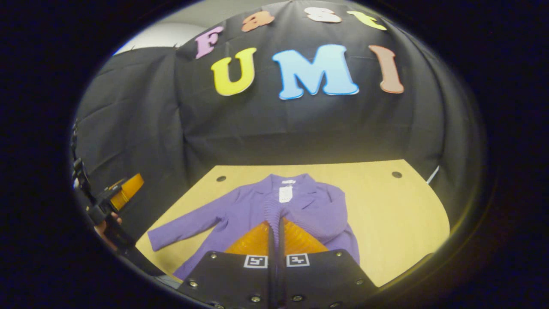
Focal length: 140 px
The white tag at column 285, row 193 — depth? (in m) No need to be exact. About 0.47 m from the camera.
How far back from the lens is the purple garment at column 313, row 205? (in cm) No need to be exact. The depth is 39 cm.
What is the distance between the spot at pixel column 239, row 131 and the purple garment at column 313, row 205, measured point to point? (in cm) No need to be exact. The distance is about 56 cm.
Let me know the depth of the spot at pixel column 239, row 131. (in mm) 724 mm, roughly.
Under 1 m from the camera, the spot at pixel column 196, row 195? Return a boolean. true
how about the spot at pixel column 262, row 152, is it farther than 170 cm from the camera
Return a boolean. false
